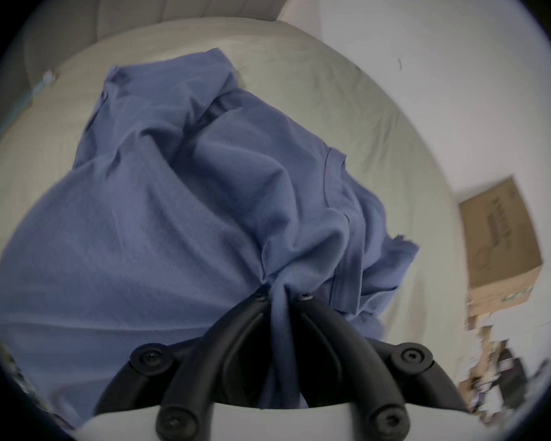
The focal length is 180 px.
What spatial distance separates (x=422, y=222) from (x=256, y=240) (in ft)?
1.085

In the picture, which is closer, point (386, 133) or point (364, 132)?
point (364, 132)

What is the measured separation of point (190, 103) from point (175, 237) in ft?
0.328

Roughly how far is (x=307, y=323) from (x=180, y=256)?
74mm

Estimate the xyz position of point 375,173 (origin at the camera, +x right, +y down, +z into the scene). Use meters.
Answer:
(0.141, -0.065, 0.219)

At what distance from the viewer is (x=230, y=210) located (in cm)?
11.2

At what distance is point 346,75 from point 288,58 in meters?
0.226

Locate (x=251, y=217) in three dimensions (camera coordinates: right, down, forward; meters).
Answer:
(-0.015, -0.002, 0.110)

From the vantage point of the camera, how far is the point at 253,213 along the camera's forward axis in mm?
110

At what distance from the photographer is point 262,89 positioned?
6.77 inches

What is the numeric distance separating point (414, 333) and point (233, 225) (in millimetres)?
287

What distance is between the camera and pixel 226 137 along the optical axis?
0.112m

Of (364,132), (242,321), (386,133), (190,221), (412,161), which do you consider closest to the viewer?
(242,321)

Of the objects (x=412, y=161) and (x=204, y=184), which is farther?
(x=412, y=161)

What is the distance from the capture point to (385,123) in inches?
13.55

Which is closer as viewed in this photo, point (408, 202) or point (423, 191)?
point (408, 202)

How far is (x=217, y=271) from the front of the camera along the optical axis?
96 mm

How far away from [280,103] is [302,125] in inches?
1.53

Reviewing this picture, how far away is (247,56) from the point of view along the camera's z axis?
0.191m

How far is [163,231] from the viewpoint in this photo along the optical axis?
0.089 meters

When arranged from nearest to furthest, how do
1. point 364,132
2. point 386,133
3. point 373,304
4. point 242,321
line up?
point 242,321 → point 373,304 → point 364,132 → point 386,133

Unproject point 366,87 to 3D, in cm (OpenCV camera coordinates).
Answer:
(28.8, -41.9, 41.4)

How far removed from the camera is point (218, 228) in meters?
0.101
